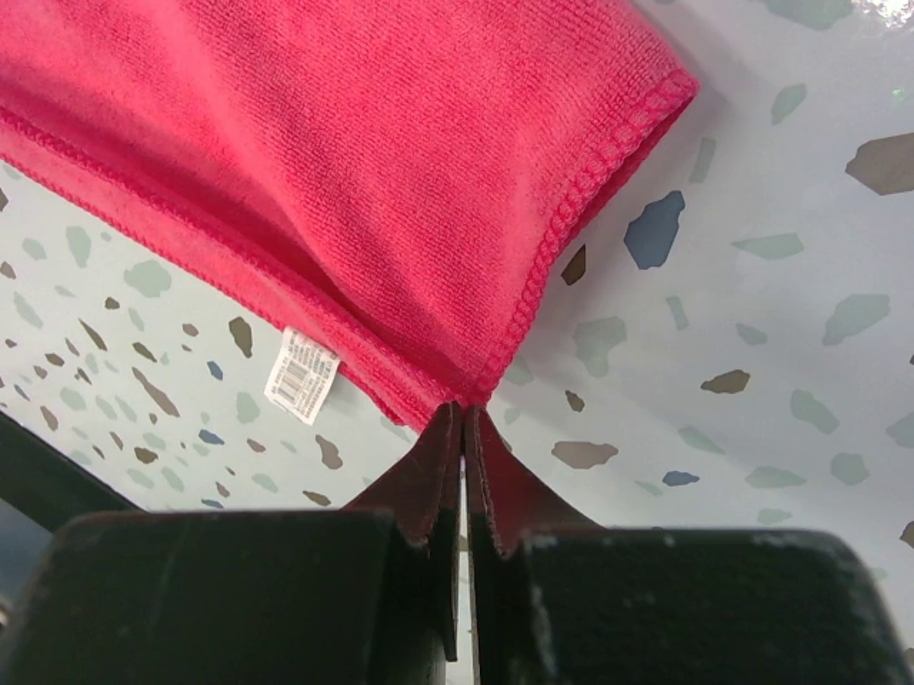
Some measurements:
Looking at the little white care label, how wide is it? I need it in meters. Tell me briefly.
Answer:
Looks like 0.023 meters.
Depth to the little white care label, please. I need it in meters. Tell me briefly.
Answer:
0.212 meters.
